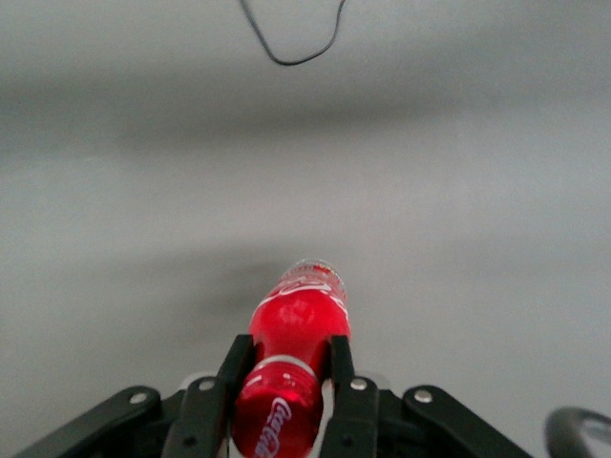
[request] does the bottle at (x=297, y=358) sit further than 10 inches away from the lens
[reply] No.
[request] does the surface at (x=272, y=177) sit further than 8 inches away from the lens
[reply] Yes.
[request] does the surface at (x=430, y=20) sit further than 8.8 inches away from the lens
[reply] Yes.
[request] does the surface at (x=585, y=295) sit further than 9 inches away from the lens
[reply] Yes.
